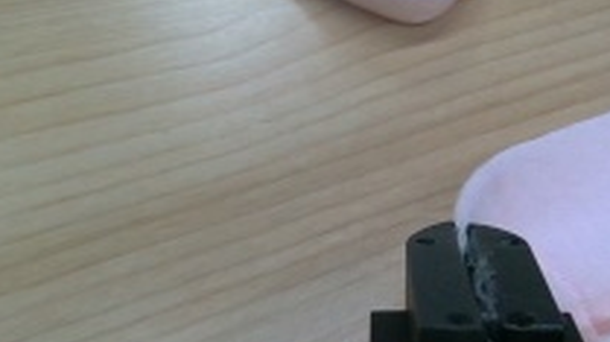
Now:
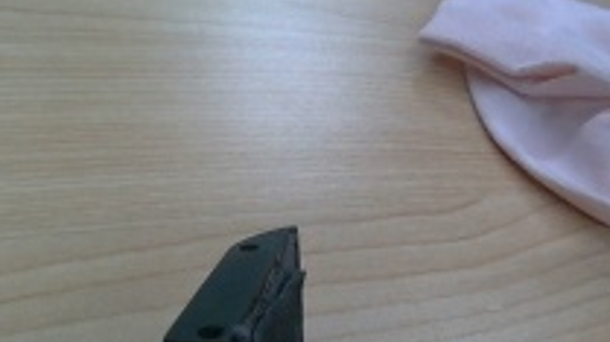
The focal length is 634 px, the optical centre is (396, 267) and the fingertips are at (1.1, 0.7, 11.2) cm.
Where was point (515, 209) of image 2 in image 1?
[288, 20]
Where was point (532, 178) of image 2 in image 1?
out of view
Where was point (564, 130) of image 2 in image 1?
out of view
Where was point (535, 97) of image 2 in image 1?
out of view
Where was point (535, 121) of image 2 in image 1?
out of view
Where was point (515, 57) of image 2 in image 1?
out of view
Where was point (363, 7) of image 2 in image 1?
out of view
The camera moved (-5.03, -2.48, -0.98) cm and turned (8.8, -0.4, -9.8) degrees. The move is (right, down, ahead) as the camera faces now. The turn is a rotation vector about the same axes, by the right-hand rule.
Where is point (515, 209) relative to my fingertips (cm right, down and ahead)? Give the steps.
In image 1: (288, 20)
Lens distortion: small
Corrected for the turn = (288, 20) rotated by (-8.8, 0.4, 9.8) degrees = (331, 113)
Parallax in x = 331 - 515 = -184 px
Pixels from centre = 331 - 396 = -65 px
Depth = (focal length * move right - pixels from centre * move ahead) / parallax = (634 * (-5.03) - (-65) * (-0.98)) / (-184) = (-3189.02 - 63.7) / (-184) = -3252.72 / (-184) = 17.7 cm
Right of the camera = (x - centre x) * depth / focal length = (515 - 396) * 17.7 / 634 = 3.3 cm
Down from the camera = (y - centre y) * depth / focal length = (209 - 267) * 17.7 / 634 = -1.6 cm
From the fingertips = (right, down, depth) - fingertips = (3.3, -1.6, 17.7) - (1.1, 0.7, 11.2) = (2.2, -2.3, 6.5) cm
If I closed now, would that point be between the fingertips? no
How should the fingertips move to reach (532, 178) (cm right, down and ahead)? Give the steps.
In image 1: out of view, so can't triangulate
Estimated depth ≈ 18.8 cm
Right of the camera = (x - centre x) * depth / focal length = (532 - 396) * 18.8 / 634 = 4.0 cm
Down from the camera = (y - centre y) * depth / focal length = (178 - 267) * 18.8 / 634 = -2.6 cm
From the fingertips = (right, down, depth) - fingertips = (4.0, -2.6, 18.8) - (1.1, 0.7, 11.2) = (2.9, -3.3, 7.6) cm
If I closed now, would that point be between the fingertips? no
